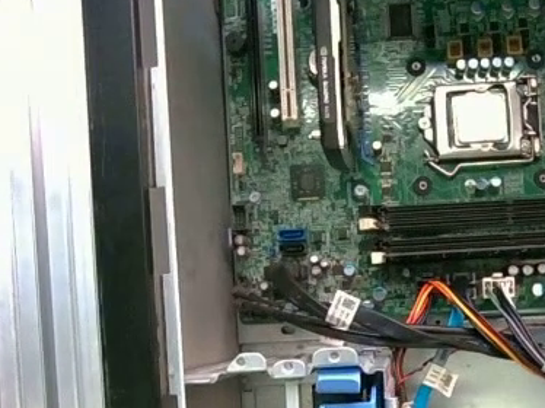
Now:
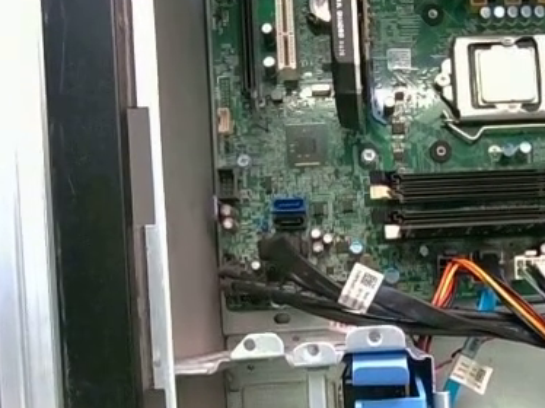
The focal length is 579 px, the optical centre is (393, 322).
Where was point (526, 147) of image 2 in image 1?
[497, 181]
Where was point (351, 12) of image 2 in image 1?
[335, 81]
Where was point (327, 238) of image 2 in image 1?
[324, 262]
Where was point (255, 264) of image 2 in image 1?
[264, 285]
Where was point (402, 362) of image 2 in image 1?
[356, 375]
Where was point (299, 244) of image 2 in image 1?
[298, 269]
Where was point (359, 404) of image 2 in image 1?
[322, 407]
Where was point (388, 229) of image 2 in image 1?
[373, 256]
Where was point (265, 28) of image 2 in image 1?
[272, 84]
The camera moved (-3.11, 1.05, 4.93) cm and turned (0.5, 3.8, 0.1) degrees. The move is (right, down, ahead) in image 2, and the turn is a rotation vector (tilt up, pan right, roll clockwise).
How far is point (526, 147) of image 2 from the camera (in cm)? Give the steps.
Same point in image 1: (497, 181)
Lens distortion: small
Without the rotation = (497, 181) rotated by (-0.5, -3.8, -0.1) degrees = (457, 188)
Shift in x = 457 − 526 = -69 px
Pixels from centre = 457 − 393 = 64 px
Depth = (focal length × move right − pixels from centre × move ahead) ÷ shift = (579 × (-3.11) − 64 × 4.93) ÷ (-69) = (-1800.69 − 315.52) ÷ (-69) = -2116.21 ÷ (-69) = 30.7 cm
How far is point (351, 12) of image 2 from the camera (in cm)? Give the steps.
Same point in image 1: (335, 81)
Lens distortion: small
Without the rotation = (335, 81) rotated by (-0.5, -3.8, -0.1) degrees = (296, 85)
Shift in y = 85 − 12 = 73 px
Pixels from centre = 85 − 322 = -237 px
Depth = (focal length × move down − pixels from centre × move ahead) ÷ shift = (579 × 1.05 − (-237) × 4.93) ÷ 73 = (607.95 − (-1168.41)) ÷ 73 = 1776.36 ÷ 73 = 24.3 cm
